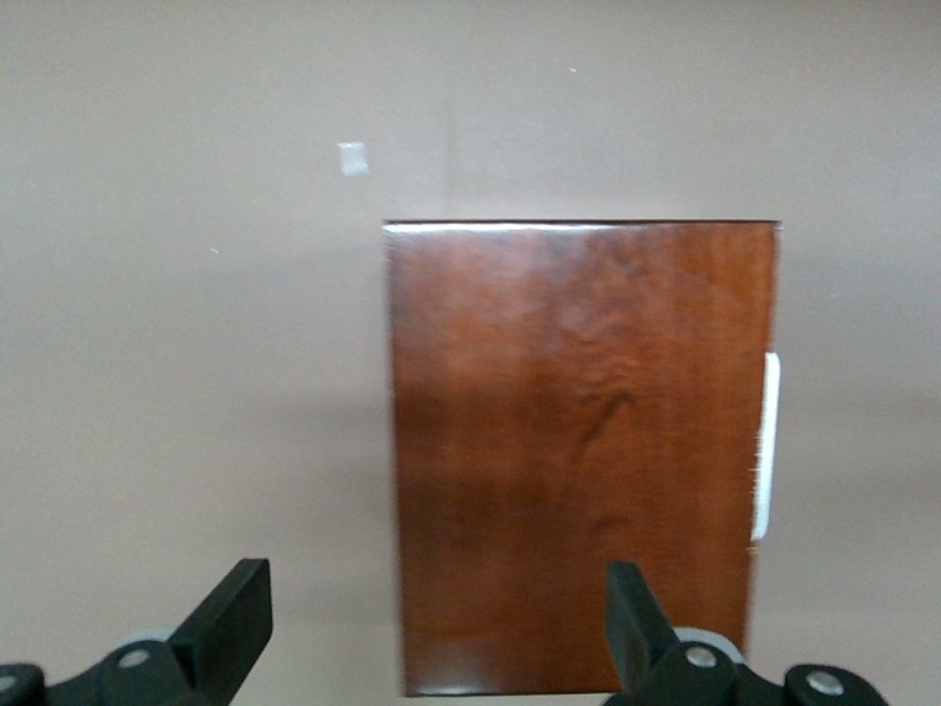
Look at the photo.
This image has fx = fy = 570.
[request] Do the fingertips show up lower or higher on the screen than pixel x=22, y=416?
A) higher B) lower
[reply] B
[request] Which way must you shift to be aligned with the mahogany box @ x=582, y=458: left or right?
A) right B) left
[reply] A
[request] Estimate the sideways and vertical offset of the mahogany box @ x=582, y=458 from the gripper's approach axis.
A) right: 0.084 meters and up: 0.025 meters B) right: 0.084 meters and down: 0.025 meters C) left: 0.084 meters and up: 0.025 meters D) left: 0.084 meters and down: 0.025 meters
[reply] B
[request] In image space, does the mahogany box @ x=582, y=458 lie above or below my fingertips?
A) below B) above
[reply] B
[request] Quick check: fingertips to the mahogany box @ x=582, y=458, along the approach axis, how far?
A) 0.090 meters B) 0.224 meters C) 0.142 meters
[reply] B
